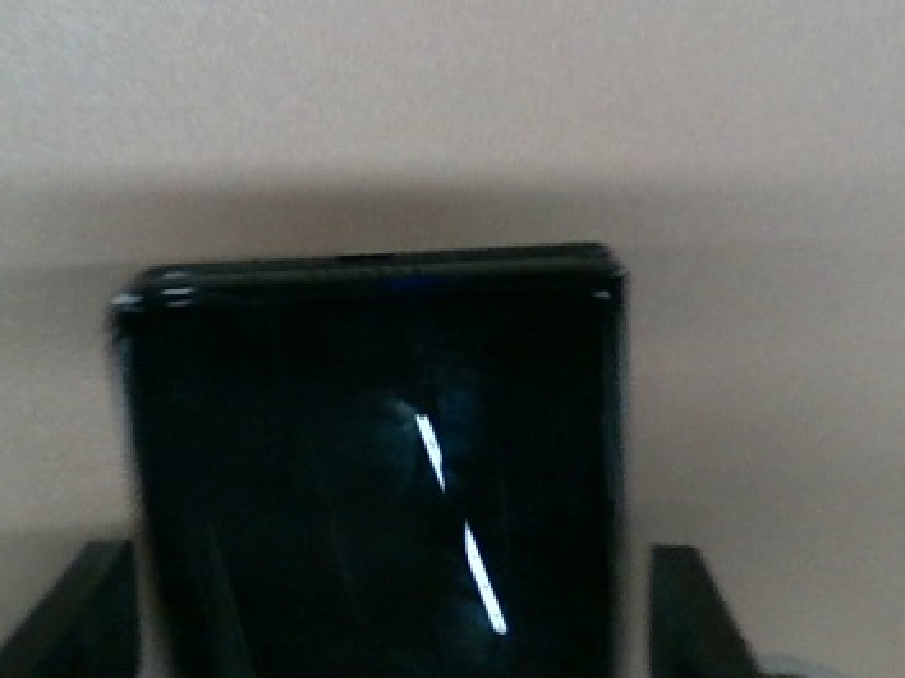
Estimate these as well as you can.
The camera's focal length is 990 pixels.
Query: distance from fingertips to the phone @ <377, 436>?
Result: Around 47 mm, I'd say.
